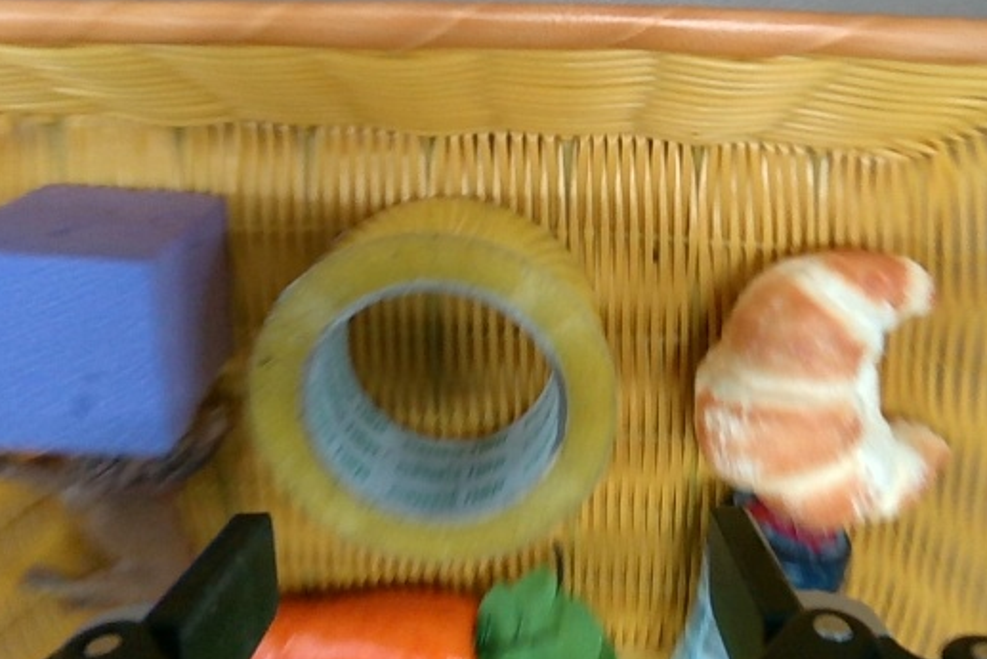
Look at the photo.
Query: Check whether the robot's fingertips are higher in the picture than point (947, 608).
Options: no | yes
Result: yes
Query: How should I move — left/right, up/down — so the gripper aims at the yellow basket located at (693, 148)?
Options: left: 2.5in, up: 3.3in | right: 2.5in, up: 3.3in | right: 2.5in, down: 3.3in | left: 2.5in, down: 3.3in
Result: right: 2.5in, up: 3.3in
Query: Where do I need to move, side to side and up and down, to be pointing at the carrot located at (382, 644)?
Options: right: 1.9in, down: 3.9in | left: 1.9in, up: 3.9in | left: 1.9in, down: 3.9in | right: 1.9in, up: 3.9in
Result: left: 1.9in, down: 3.9in
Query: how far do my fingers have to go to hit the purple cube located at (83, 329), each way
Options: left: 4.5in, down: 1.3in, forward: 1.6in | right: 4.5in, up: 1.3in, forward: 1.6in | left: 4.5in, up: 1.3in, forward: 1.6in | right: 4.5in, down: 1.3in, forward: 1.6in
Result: left: 4.5in, up: 1.3in, forward: 1.6in
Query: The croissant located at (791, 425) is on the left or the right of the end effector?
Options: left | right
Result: right
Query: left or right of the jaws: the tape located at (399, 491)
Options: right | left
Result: left
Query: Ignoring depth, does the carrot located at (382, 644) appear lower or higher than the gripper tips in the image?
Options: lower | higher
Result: lower
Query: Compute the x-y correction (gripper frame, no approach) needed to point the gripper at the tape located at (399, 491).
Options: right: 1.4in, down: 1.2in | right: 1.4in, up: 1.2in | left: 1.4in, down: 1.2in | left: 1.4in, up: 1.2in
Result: left: 1.4in, down: 1.2in
